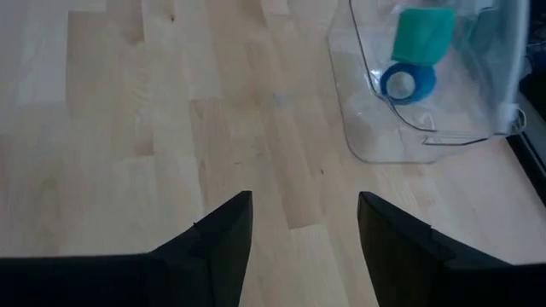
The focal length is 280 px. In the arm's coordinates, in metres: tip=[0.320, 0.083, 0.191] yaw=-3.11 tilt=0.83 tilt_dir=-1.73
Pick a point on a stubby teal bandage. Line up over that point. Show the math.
Stubby teal bandage: at (422, 35)
Where the gripper would land: (247, 256)
Offset right in the image ≈ 0.156 m
Offset up in the image ≈ 0.203 m
Image right, in the arm's axes = (cos(yaw), sin(yaw)) = (cos(-3.11), sin(-3.11)) = (-1.000, -0.032)
Image up, in the arm's axes = (-sin(yaw), cos(yaw)) = (0.032, -1.000)
Move = offset right × image right + offset up × image up = 0.156 × (-1.000, -0.032) + 0.203 × (0.032, -1.000) = (-0.150, -0.208) m
Goal = tip + move = (0.320, 0.083) + (-0.150, -0.208) = (0.170, -0.125) m
Length of the move = √((-0.150)² + (-0.208)²) = 0.256 m
Already lined up (within 0.02 m)? 0.256 ≥ 0.02, so no
